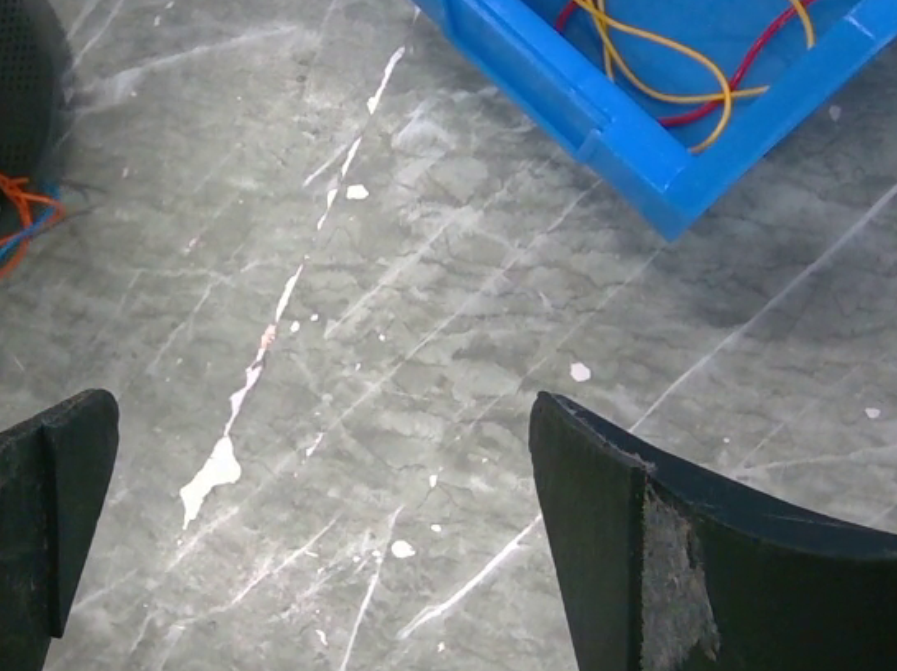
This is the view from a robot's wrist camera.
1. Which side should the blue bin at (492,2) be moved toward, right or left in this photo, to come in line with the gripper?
Left.
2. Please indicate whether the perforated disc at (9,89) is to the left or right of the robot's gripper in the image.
Left.
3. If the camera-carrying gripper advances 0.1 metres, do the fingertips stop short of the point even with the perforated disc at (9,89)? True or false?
True.
